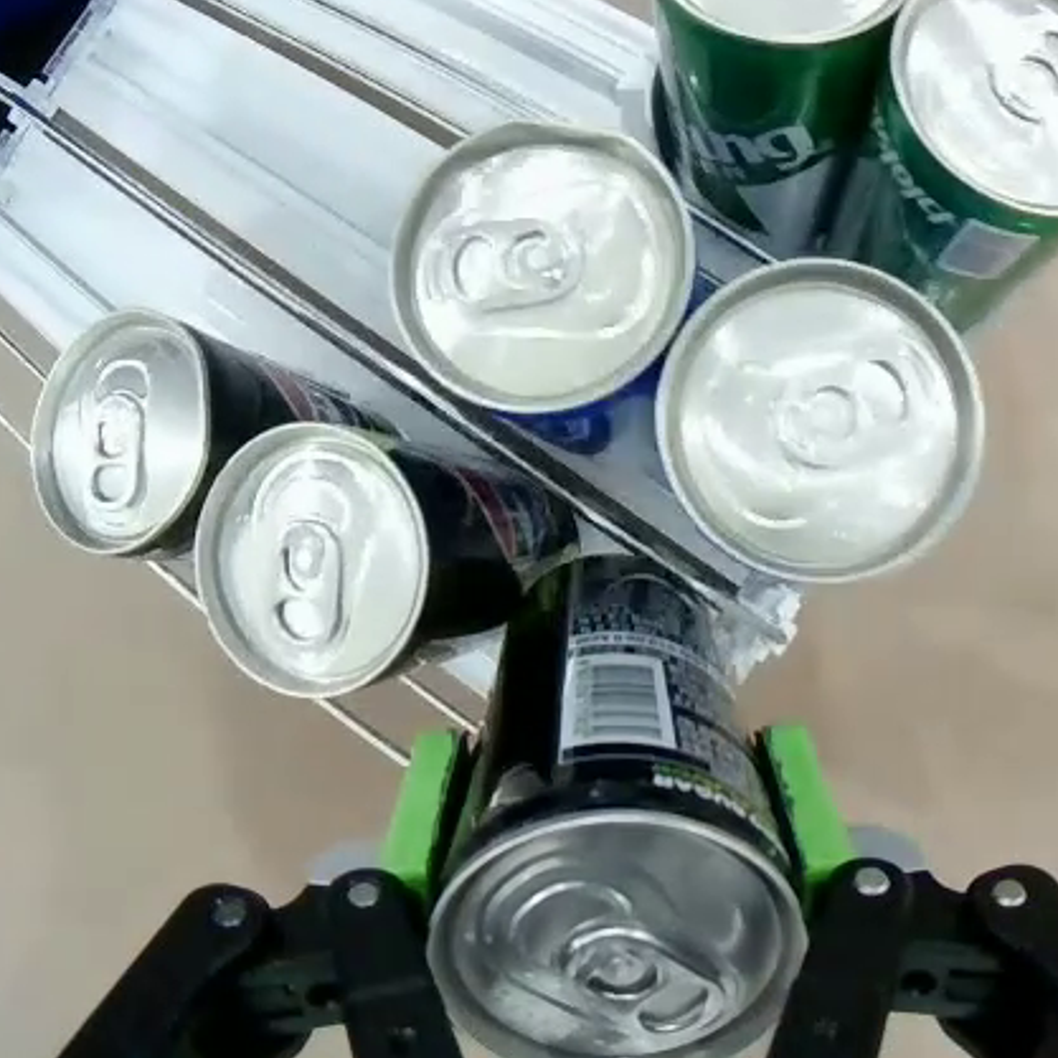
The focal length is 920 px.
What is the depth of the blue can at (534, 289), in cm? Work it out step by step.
True size ≈ 5.1 cm
Edges: (478, 403), (612, 135)
Size in pixels = √((612 − 478)² + (403 − 135)²) = 300 px
Distance from the camera = focal length × true size ÷ size in pixels = 920 × 5.1 ÷ 300 = 15.6 cm
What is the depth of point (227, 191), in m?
0.302
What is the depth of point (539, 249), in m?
0.149
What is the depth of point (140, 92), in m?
0.309
